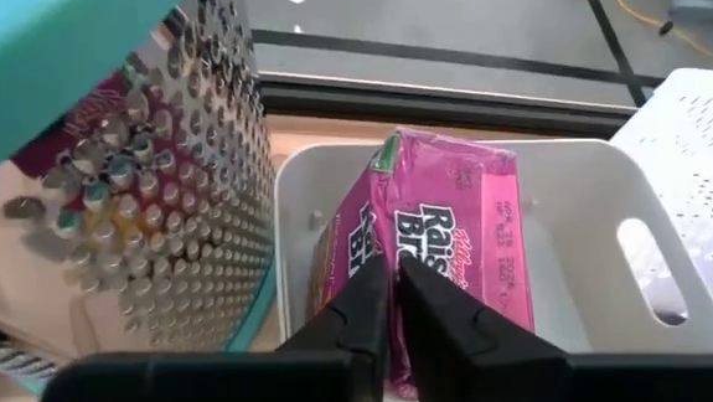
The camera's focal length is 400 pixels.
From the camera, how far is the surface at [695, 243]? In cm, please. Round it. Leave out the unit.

22

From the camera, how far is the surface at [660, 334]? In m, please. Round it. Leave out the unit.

0.20

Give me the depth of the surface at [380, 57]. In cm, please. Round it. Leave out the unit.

154

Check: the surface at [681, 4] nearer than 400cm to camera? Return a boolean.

true

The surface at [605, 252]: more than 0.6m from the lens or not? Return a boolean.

false

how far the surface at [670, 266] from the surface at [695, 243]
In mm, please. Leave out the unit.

45

